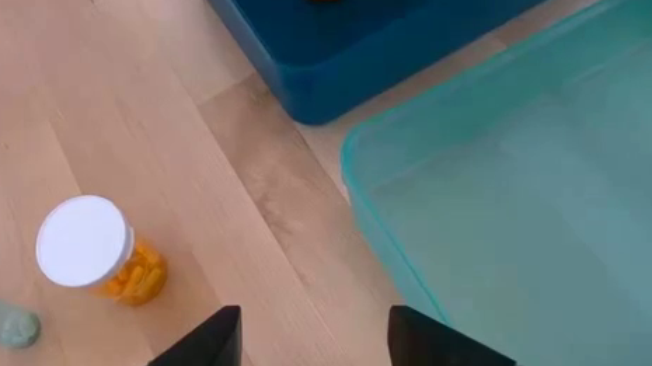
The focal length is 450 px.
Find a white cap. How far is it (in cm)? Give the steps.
Position in the image: (84, 239)
Edge pixels: (49, 277), (117, 208)
Apparent size = sqrt((117 - 49)^2 + (277 - 208)^2) = 97 px
Actual size ≈ 4.2 cm
Depth = focal length * actual size / apparent size = 450 * 4.2 / 97 = 19.5 cm
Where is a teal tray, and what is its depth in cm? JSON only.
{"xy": [533, 178], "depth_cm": 25.1}
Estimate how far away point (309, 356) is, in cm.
23.7
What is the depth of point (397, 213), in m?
0.255
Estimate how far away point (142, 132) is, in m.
0.293
